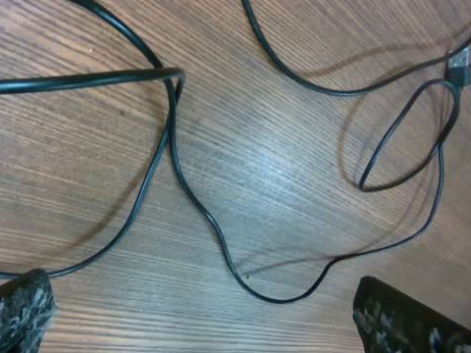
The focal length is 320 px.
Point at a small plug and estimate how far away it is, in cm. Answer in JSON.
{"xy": [458, 63], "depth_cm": 24.3}
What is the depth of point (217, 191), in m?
0.206
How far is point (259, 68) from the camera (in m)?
0.184
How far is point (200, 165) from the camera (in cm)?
19.3
